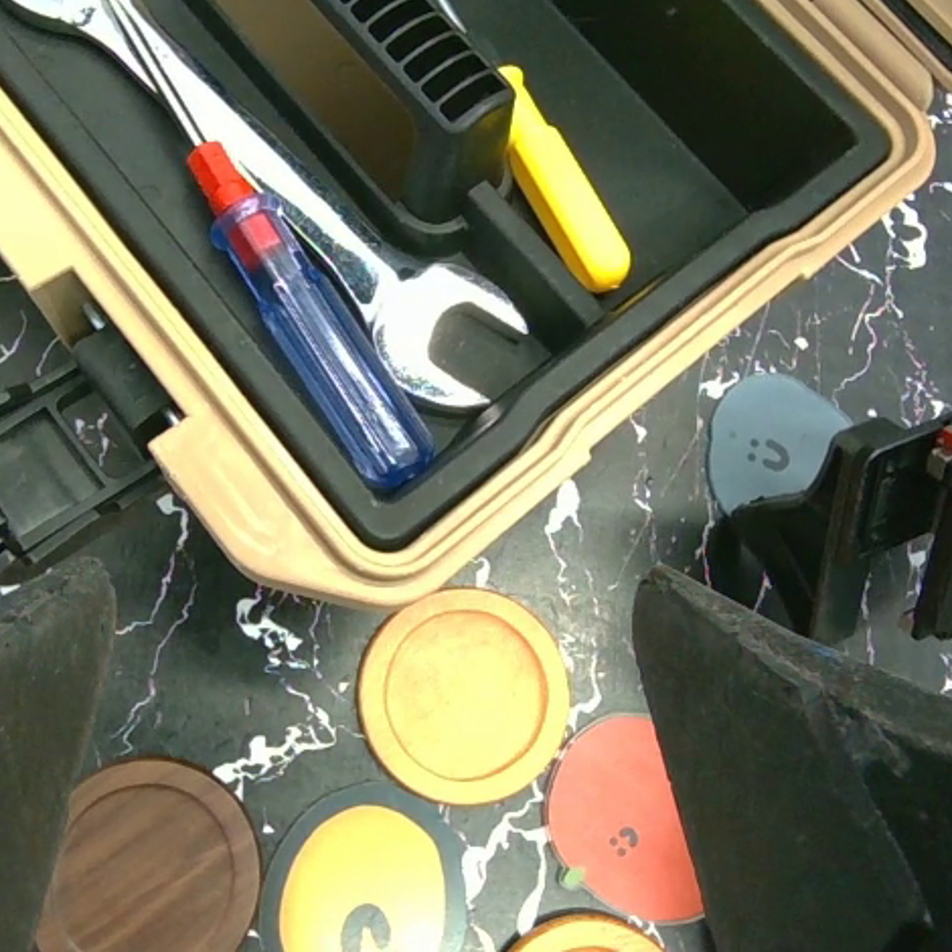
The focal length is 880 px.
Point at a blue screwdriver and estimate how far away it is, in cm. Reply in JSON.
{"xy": [361, 404], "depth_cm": 25.2}
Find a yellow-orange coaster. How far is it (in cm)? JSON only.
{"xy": [462, 677], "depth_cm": 37.0}
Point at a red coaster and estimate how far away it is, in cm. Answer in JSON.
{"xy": [612, 819], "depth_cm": 36.6}
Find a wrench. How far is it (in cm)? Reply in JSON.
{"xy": [404, 292], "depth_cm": 27.2}
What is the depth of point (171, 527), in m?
0.38
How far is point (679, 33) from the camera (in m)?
0.29
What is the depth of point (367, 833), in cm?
35.5
